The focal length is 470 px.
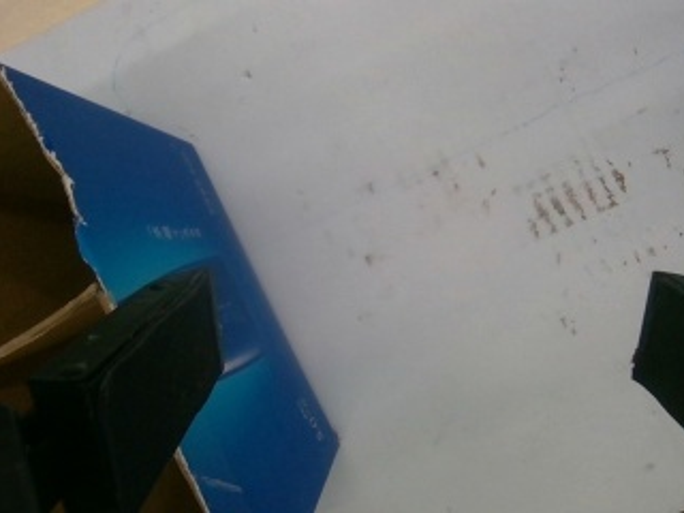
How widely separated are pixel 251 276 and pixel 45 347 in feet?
0.456

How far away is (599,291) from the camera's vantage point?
1.017 ft

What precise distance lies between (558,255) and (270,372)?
0.688 feet

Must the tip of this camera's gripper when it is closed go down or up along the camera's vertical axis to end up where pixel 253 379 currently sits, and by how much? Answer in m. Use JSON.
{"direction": "down", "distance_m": 0.062}

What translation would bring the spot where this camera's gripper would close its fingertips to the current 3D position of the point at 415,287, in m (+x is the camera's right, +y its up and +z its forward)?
(0.034, -0.015, 0.217)

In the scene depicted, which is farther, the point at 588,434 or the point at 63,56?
the point at 63,56

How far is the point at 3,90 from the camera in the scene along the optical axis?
205 mm

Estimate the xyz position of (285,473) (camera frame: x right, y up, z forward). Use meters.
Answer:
(-0.030, -0.116, 0.251)

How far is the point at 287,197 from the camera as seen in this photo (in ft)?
1.109

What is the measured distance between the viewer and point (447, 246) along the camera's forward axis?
1.061 feet

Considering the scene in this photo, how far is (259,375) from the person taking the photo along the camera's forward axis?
0.279 m

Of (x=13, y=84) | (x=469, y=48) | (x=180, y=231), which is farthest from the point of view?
(x=469, y=48)

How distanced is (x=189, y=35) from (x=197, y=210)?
0.136 meters

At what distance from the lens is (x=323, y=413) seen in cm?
34.5

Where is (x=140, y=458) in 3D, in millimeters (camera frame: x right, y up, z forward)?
(-30, -30, 71)

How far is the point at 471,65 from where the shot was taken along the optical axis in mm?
311

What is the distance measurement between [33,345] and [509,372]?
0.280m

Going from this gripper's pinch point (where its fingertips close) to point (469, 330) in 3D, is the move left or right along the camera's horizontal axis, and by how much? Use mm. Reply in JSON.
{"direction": "right", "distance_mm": 72}

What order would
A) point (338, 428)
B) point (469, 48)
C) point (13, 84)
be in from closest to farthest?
point (13, 84)
point (469, 48)
point (338, 428)

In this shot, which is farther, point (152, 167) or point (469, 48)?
point (469, 48)

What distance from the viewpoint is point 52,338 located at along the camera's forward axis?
0.203 meters

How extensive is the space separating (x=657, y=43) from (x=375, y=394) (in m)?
0.311

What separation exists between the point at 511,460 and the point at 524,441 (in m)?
0.017

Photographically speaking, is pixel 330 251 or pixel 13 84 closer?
pixel 13 84

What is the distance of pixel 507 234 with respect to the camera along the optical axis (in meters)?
0.316

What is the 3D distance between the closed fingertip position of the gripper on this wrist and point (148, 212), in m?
0.176

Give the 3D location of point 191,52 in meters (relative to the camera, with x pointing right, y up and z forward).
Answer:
(-0.107, 0.146, 0.340)
